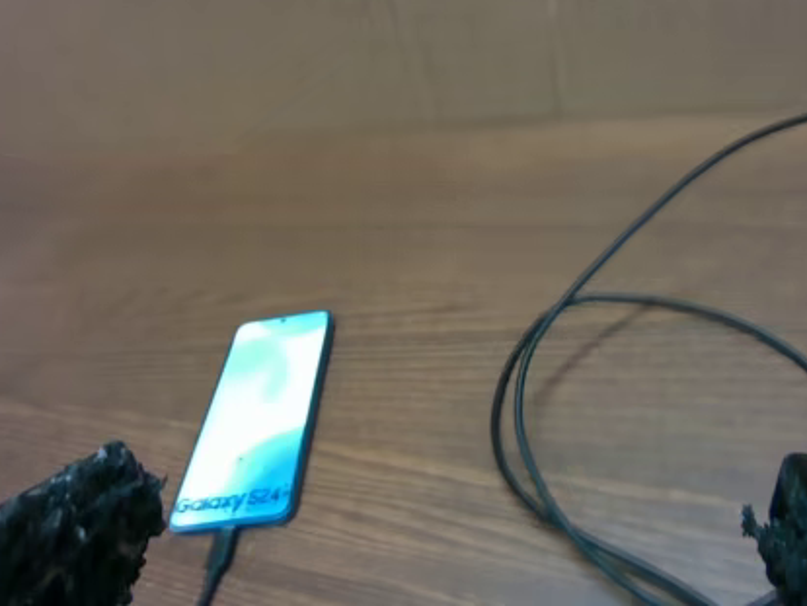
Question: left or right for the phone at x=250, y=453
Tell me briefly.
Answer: Left, judging by the image.

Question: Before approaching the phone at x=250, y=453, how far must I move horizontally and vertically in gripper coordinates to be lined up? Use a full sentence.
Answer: The gripper should go 0.132 m to the left and 0.195 m down.

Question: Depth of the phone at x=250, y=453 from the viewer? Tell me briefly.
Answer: The phone at x=250, y=453 sits about 0.378 m away.

